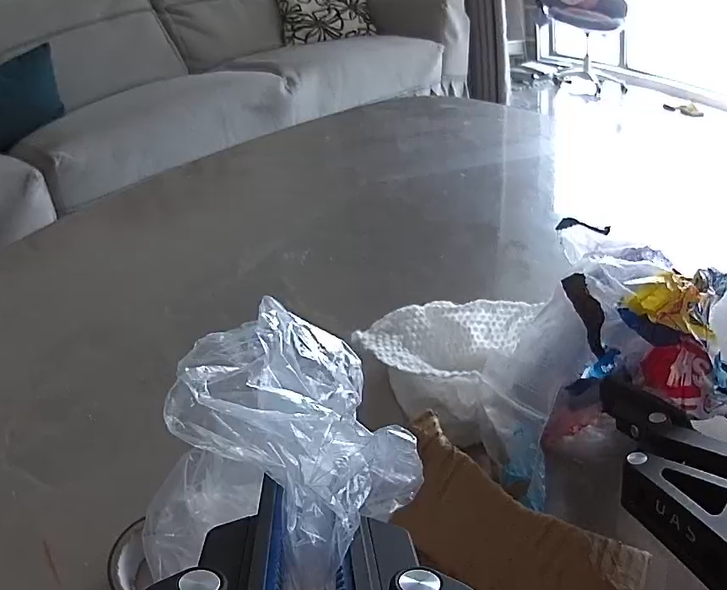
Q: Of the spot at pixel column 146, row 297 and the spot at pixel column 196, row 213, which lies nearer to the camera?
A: spot at pixel column 146, row 297
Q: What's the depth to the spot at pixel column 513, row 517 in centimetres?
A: 16.5
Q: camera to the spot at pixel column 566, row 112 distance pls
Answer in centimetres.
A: 256.3
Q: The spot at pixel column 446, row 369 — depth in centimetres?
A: 25.1
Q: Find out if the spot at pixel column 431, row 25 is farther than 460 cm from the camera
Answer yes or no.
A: No
